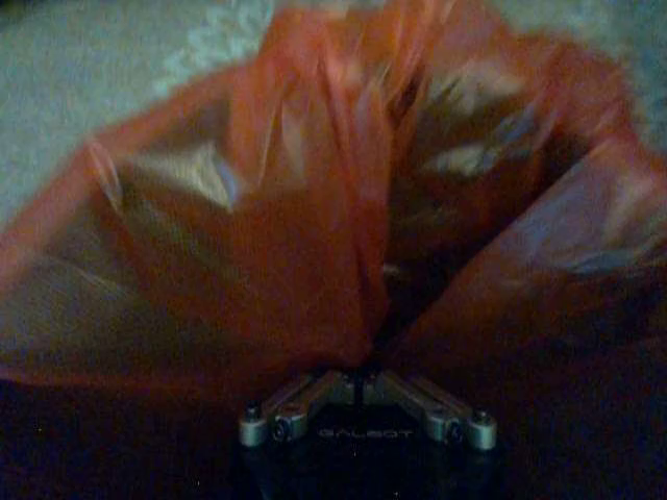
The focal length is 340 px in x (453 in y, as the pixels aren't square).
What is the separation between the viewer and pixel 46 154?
1.357 feet

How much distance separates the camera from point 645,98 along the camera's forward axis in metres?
0.497

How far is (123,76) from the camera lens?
18.46 inches

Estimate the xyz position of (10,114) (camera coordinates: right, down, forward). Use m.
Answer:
(-0.421, -0.133, 0.434)

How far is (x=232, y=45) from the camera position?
0.503m

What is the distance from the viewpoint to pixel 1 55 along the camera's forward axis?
47.0 centimetres

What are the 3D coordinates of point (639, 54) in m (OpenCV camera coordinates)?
(0.474, -0.234, 0.534)

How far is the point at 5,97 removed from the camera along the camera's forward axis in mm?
443

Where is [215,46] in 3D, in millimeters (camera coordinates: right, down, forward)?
(-183, -229, 500)

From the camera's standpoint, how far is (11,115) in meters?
0.433

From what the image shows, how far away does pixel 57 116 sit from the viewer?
436 mm

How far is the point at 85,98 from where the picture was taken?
1.476 ft
